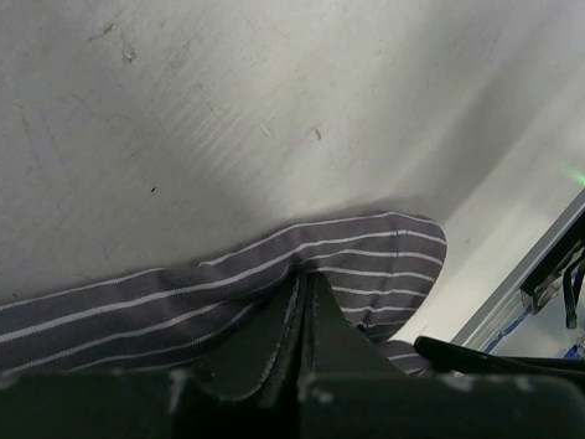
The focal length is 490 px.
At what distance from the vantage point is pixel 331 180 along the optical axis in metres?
0.14

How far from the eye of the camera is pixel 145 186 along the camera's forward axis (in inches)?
3.93

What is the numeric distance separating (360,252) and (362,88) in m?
0.05

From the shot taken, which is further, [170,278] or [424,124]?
[424,124]

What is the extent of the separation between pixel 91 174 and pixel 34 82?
1.9 centimetres

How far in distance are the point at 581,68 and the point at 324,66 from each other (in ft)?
0.48

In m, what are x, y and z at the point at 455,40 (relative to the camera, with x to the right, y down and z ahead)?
(0.046, -0.051, 0.135)

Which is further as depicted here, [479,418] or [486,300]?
[486,300]

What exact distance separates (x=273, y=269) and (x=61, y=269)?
0.05m

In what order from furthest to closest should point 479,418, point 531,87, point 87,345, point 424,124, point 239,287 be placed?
point 531,87, point 424,124, point 239,287, point 87,345, point 479,418

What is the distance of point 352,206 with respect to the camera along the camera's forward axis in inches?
5.84

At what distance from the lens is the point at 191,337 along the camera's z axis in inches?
4.88

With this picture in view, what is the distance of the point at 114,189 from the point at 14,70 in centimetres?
2.8

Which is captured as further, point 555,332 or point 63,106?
point 555,332

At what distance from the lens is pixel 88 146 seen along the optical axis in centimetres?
8.8

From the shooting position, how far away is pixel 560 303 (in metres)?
0.45

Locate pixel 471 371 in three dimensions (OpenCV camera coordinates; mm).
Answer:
(54, 46, 143)

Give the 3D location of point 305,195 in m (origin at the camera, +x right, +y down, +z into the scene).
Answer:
(0.004, -0.006, 0.132)

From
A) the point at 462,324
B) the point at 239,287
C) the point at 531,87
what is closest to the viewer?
the point at 239,287

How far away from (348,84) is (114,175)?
5.9 cm

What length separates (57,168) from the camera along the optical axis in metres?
0.09

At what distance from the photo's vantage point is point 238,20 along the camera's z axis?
0.302 ft

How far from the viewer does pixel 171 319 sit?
4.62 inches
